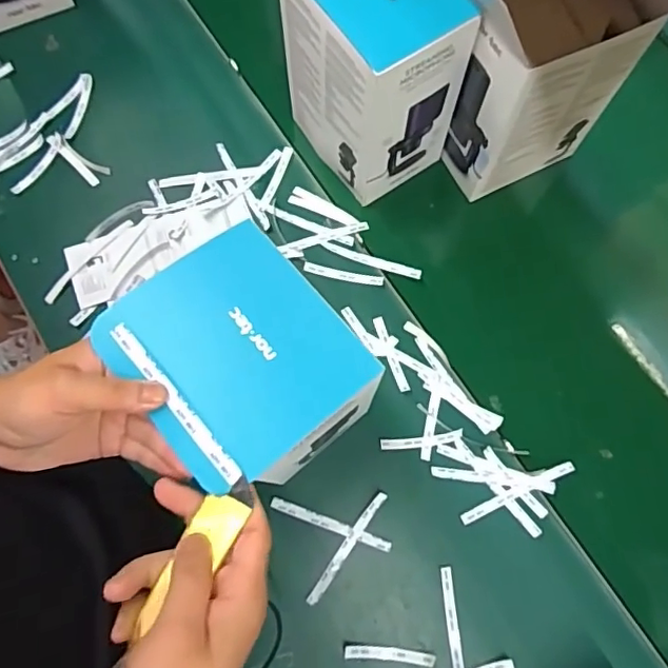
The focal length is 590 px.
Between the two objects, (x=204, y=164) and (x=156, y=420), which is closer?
(x=156, y=420)

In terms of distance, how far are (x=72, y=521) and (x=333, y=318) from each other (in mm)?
230

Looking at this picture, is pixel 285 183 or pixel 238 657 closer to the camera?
pixel 238 657

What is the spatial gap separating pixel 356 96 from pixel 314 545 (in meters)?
0.427

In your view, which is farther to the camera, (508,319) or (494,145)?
(508,319)

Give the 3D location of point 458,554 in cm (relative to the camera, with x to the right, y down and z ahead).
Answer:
(12.4, 21.7, 59.0)

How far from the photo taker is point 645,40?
50.7 centimetres

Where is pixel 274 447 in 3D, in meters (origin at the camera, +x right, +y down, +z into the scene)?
(-0.037, 0.070, 0.374)

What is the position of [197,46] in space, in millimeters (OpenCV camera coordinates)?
(-176, -373, 756)

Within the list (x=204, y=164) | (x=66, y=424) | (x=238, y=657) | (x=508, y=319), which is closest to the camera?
(x=238, y=657)

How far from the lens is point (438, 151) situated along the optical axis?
0.676m

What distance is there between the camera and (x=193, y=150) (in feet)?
2.303

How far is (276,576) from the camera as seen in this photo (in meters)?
0.584

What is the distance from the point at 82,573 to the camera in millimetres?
416

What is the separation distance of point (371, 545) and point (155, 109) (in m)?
0.569

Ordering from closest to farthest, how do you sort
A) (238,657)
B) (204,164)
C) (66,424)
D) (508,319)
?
1. (238,657)
2. (66,424)
3. (204,164)
4. (508,319)

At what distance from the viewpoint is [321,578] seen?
1.906 feet

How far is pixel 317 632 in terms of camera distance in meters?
0.573

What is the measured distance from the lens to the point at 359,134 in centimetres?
57.5

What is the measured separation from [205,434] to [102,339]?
9.1cm

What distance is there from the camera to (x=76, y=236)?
0.673 m

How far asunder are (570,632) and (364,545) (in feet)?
0.675

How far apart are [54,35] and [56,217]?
263 mm
